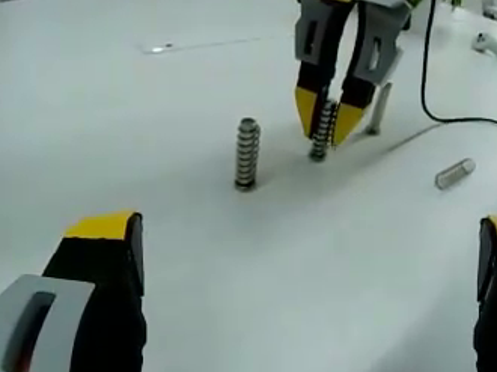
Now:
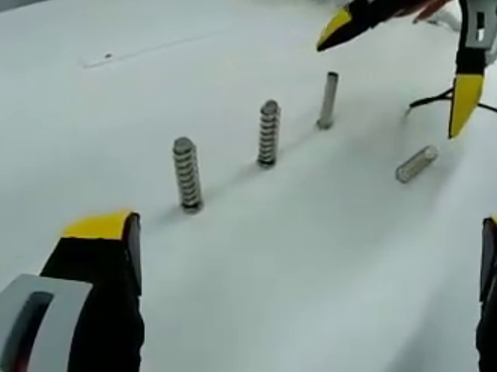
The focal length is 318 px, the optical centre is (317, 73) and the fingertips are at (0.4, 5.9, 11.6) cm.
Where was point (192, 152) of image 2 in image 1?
[255, 133]
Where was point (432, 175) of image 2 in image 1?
[467, 187]
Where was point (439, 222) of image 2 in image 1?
[470, 228]
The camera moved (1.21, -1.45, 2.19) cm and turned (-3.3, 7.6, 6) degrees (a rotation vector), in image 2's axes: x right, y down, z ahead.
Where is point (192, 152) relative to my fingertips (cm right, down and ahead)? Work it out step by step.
Same point in image 1: (255, 133)
Lens distortion: too large to triangulate
Depth by eye ≈ 17.9 cm
Right of the camera ≈ -7.6 cm
Down from the camera ≈ 4.8 cm
Offset = (right, down, depth) - fingertips = (-7.6, 4.8, 17.9) - (0.4, 5.9, 11.6) = (-8.0, -1.1, 6.3) cm
Would closing now pinch that exact spot? no
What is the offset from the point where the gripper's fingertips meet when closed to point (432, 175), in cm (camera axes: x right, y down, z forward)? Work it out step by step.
Same point in image 1: (467, 187)
Lens distortion: too large to triangulate
Depth by eye ≈ 26.3 cm
Right of the camera ≈ 10.4 cm
Down from the camera ≈ 9.2 cm
Offset = (right, down, depth) - fingertips = (10.4, 9.2, 26.3) - (0.4, 5.9, 11.6) = (10.0, 3.3, 14.7) cm
Would closing now pinch that exact spot? no
